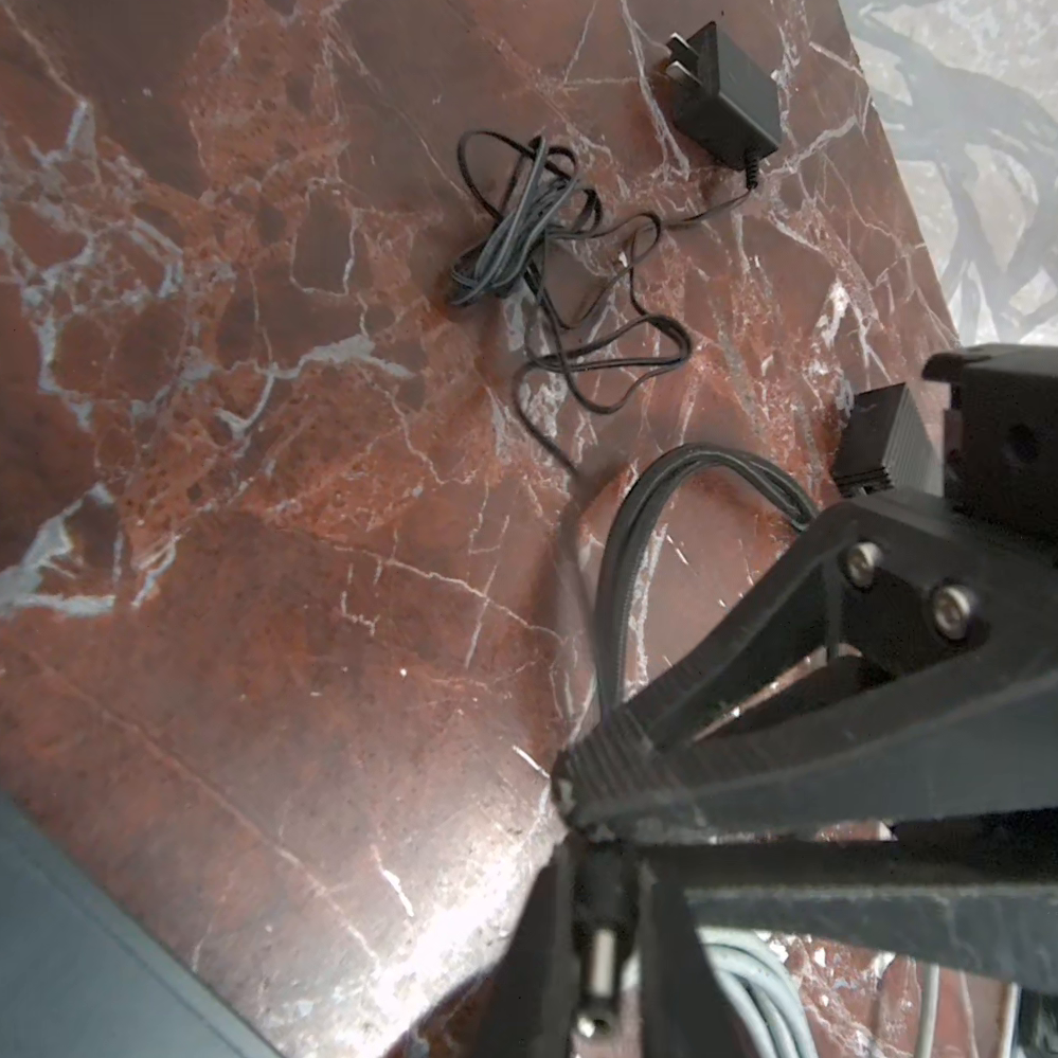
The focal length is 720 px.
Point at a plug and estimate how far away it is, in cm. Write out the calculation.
Location: (728, 96)
Edge pixels: (668, 48), (774, 151)
Span in the image = √((774 − 668)² + (151 − 48)²) = 148 px
Actual span ≈ 6.3 cm
Depth = focal length × actual span / span in the image = 720 × 6.3 / 148 = 30.6 cm
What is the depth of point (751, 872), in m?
0.095
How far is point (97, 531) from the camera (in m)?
0.141
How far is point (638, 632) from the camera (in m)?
0.248
